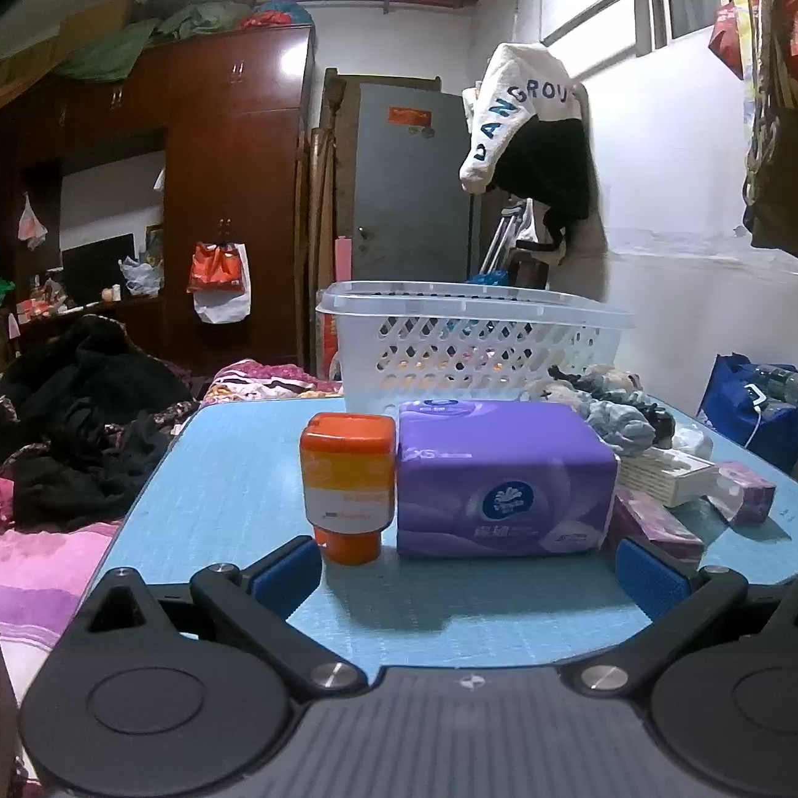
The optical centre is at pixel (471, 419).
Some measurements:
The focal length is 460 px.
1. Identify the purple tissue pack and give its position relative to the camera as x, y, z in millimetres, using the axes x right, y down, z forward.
(19, 23, 231)
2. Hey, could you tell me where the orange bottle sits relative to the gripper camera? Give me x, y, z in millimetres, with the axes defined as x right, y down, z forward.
(-59, 27, 220)
